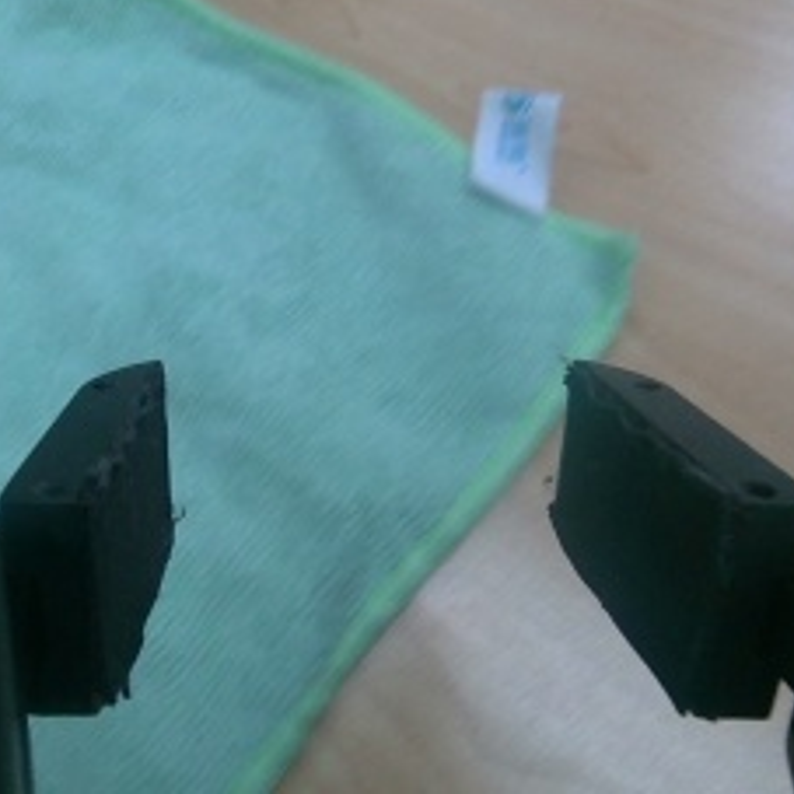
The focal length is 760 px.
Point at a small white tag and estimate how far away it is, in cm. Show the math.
Location: (515, 124)
Edge pixels: (477, 143), (550, 153)
Span in pixels = √((550 - 477)² + (153 - 143)²) = 74 px
Real span ≈ 2.1 cm
Depth = focal length × real span / span in pixels = 760 × 2.1 / 74 = 21.6 cm
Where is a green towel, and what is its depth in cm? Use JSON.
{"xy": [71, 187], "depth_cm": 21.9}
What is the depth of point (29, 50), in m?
0.25
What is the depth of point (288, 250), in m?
0.21
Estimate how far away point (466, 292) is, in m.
0.20
